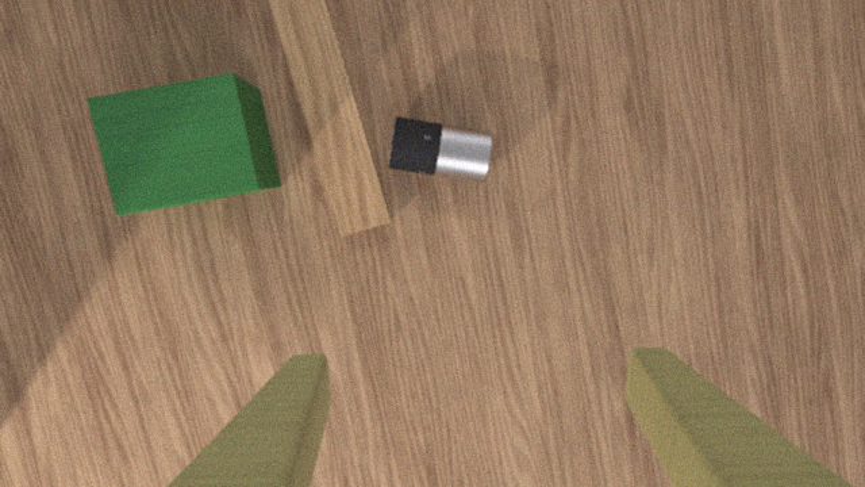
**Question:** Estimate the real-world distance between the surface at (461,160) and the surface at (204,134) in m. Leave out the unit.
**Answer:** 0.147

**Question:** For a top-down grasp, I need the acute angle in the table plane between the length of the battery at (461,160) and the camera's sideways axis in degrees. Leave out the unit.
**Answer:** 9

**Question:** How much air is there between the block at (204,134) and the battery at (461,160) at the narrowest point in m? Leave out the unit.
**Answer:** 0.072

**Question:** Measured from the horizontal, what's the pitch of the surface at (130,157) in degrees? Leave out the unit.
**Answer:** 0

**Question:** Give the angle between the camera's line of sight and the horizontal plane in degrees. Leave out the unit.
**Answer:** 82

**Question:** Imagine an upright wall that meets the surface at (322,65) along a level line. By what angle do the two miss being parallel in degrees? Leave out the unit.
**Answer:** 90

